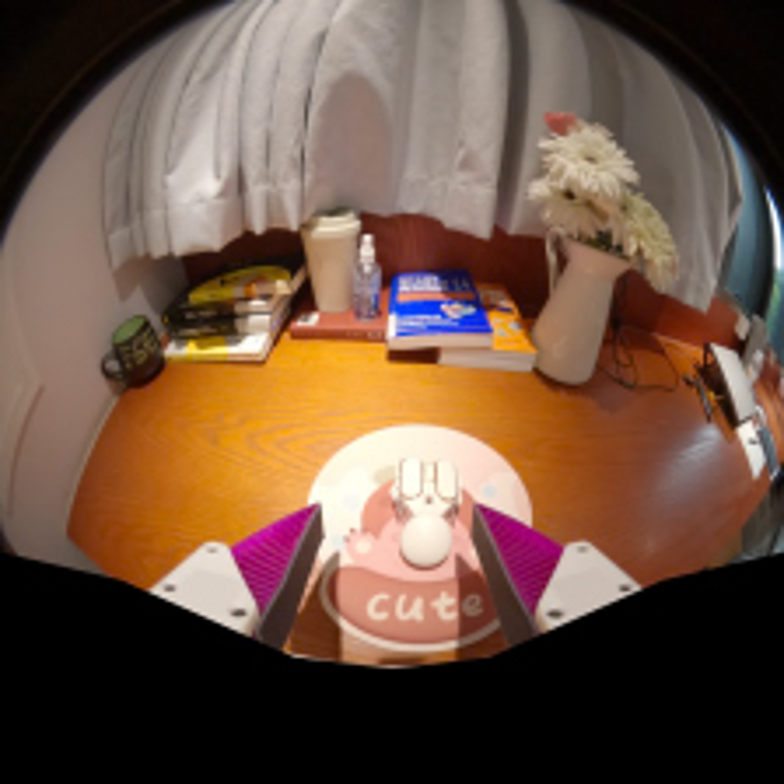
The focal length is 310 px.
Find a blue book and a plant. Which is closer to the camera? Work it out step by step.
Blue book: at (425, 309), depth ≈ 45.4 cm
Plant: at (586, 190), depth ≈ 19.8 cm
Compare the depths: 19.8 < 45.4
Closer to the camera: plant
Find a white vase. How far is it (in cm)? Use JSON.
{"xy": [568, 337], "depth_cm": 38.4}
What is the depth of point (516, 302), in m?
0.580
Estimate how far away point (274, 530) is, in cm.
12.0
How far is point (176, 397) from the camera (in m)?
0.383
